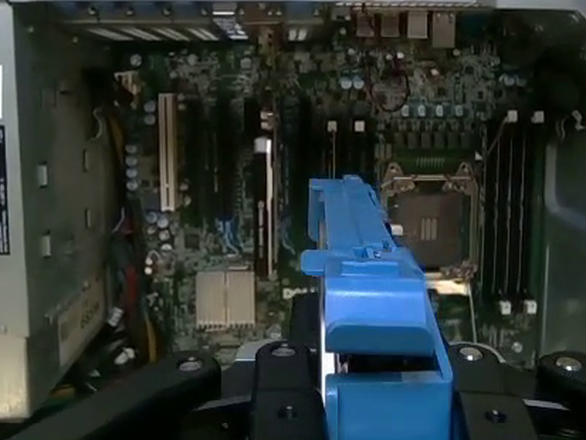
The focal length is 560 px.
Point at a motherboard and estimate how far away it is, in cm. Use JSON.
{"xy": [231, 125], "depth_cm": 42.4}
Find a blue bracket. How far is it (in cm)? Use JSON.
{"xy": [389, 416], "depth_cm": 10.2}
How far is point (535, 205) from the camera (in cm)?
44.1
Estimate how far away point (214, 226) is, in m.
0.43
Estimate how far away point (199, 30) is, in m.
0.35
